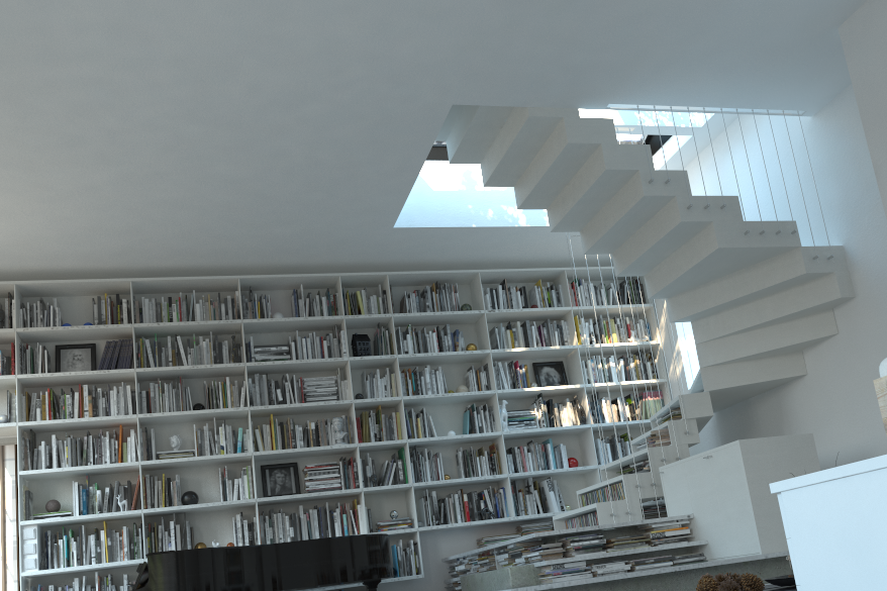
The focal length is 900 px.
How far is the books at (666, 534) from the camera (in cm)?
584.1
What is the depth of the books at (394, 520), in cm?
739.9
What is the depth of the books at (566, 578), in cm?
544.0
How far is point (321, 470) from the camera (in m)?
7.39
